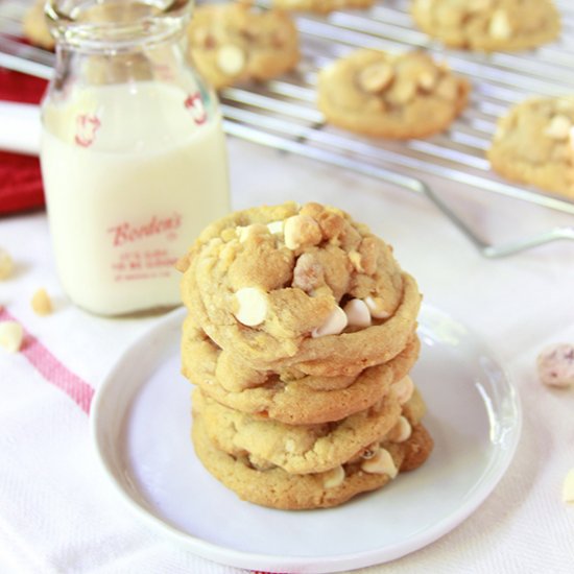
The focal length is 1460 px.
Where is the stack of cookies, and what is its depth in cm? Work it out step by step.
Position in the image: (301, 357)
Edge pixels: (271, 207), (330, 505)
Size in pixels = √((330 − 271)² + (505 − 207)²) = 304 px
Physical size ≈ 9.2 cm
Distance from the camera = focal length × physical size / size in pixels = 1460 × 9.2 / 304 = 44.2 cm
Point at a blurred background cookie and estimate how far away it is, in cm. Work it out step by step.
Position in the image: (390, 94)
Edge pixels: (318, 90), (467, 98)
Size in pixels = √((467 − 318)² + (98 − 90)²) = 149 px
Physical size ≈ 6.8 cm
Distance from the camera = focal length × physical size / size in pixels = 1460 × 6.8 / 149 = 66.6 cm
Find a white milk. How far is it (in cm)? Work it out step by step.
Position in the image: (128, 191)
Edge pixels: (112, 314), (145, 82)
Size in pixels = √((145 − 112)² + (314 − 82)²) = 234 px
Physical size ≈ 8.6 cm
Distance from the camera = focal length × physical size / size in pixels = 1460 × 8.6 / 234 = 53.7 cm
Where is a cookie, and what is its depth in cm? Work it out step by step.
Position in the image: (300, 290)
Edge pixels: (178, 263), (414, 317)
Size in pixels = √((414 − 178)² + (317 − 263)²) = 242 px
Physical size ≈ 7.2 cm
Distance from the camera = focal length × physical size / size in pixels = 1460 × 7.2 / 242 = 43.4 cm
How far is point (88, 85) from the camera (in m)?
0.536
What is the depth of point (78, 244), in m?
0.541
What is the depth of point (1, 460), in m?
0.481
